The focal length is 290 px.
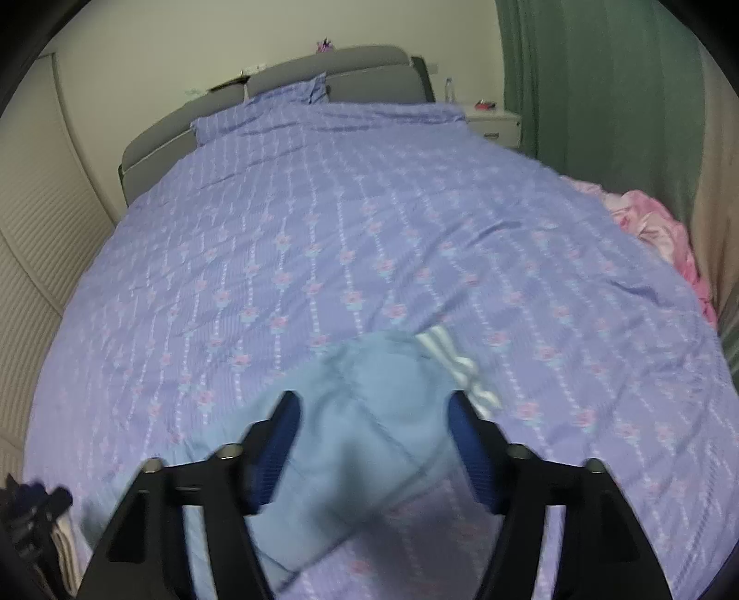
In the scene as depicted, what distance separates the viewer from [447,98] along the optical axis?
1.358m

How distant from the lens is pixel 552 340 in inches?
11.06

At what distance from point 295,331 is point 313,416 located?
0.369ft

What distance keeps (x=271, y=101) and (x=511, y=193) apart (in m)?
1.181

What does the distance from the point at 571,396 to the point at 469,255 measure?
0.228 meters

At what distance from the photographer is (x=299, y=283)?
38.7 centimetres

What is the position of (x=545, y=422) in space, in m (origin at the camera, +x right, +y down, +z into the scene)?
(0.169, 0.104, 0.231)

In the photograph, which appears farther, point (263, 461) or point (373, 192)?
point (373, 192)

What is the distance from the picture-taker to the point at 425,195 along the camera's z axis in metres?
0.483

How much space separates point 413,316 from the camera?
1.071 feet

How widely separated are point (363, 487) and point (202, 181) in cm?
107.7

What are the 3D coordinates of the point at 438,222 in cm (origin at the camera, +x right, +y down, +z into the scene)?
(10.1, -14.7, 42.3)

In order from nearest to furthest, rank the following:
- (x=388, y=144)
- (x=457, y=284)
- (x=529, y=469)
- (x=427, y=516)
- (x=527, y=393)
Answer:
(x=529, y=469), (x=427, y=516), (x=527, y=393), (x=457, y=284), (x=388, y=144)

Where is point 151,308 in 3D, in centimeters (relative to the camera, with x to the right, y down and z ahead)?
(-41.6, -1.6, 41.9)

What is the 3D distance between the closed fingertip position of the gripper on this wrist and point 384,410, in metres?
0.148

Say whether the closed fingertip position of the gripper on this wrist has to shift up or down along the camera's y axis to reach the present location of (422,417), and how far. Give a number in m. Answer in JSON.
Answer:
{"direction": "down", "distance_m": 0.058}

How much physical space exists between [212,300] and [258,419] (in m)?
0.225

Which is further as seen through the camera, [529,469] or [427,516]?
[427,516]

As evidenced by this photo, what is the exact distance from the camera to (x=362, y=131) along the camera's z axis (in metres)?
0.880

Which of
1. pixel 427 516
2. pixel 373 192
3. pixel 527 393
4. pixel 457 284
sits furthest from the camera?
pixel 373 192

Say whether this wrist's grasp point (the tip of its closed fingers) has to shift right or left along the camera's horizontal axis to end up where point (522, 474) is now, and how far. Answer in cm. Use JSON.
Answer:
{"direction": "right", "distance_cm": 3.9}

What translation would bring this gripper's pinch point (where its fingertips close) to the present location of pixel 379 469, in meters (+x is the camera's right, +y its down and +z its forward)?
(0.004, 0.095, 0.093)

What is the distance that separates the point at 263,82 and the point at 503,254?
1.468 meters

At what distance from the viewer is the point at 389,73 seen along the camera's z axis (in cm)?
104.0

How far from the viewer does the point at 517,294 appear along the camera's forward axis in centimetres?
32.6

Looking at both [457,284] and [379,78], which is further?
[379,78]

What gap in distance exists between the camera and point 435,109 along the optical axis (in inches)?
35.86
